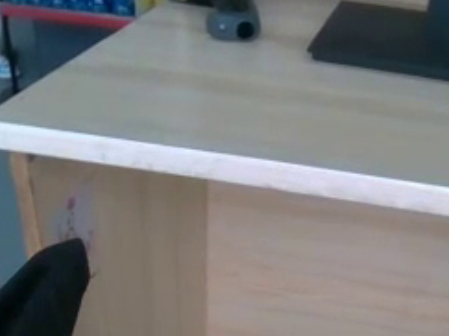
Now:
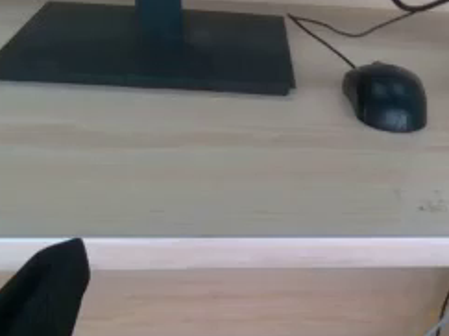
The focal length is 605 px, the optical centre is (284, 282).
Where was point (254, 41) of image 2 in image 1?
out of view
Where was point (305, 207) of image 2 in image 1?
out of view
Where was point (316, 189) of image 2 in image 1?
out of view
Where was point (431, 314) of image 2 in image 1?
out of view
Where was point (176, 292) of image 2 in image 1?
[374, 279]
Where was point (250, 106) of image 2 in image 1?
out of view
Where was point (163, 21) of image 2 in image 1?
out of view
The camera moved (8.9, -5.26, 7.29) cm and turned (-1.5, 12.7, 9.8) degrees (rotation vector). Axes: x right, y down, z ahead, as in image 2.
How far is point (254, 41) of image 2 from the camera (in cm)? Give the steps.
Same point in image 1: out of view, so can't triangulate
Depth by eye: about 54.4 cm
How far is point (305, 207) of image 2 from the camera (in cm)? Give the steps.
Same point in image 1: out of view, so can't triangulate
Depth by eye: about 33.4 cm
